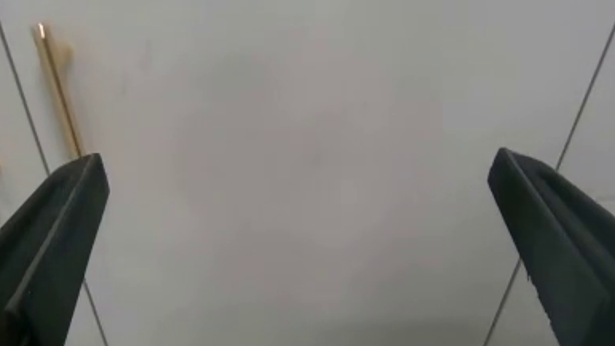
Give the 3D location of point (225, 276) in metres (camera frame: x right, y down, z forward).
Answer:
(-0.079, 0.098, 0.480)

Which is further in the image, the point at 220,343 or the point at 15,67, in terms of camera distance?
the point at 220,343

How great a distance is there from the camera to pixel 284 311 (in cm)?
51.8

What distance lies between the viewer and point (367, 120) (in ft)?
1.25

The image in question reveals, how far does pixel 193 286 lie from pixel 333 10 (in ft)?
0.96

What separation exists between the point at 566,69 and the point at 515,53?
0.04m

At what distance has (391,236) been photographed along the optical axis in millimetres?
458

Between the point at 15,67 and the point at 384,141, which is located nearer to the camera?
the point at 15,67

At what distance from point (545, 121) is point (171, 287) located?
354 mm

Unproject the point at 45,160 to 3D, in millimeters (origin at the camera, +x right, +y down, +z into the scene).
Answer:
(-205, -10, 384)

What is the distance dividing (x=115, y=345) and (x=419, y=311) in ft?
1.08

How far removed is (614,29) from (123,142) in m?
0.35

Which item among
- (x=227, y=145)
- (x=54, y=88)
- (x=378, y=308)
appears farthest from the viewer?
(x=378, y=308)

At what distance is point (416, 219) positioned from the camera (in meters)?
0.45

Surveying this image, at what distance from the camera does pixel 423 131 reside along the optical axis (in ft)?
1.28

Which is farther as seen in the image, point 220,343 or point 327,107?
point 220,343

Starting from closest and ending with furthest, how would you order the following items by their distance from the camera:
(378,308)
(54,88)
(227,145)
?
(54,88) < (227,145) < (378,308)

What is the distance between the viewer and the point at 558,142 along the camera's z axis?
40.6 cm

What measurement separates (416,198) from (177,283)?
0.775ft

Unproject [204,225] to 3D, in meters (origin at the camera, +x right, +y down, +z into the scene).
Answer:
(-0.089, 0.046, 0.437)

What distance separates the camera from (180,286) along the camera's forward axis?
1.591 ft

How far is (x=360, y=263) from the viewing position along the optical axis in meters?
0.48

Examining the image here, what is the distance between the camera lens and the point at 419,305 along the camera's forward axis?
523mm
